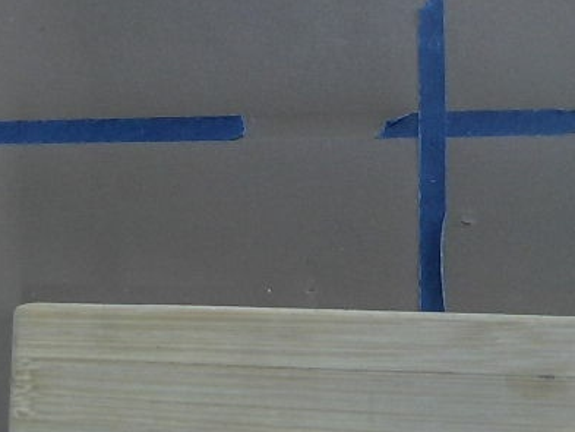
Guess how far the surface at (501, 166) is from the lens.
0.261m.
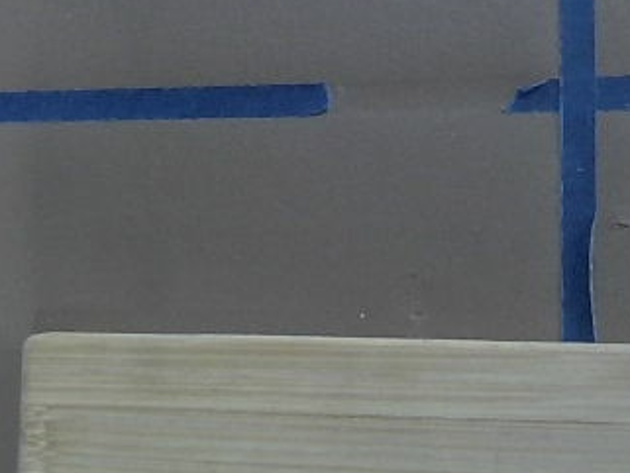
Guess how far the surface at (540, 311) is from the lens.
0.259m.
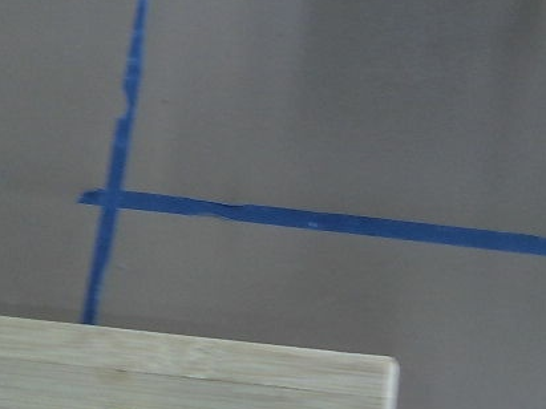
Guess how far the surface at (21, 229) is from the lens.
0.352m.
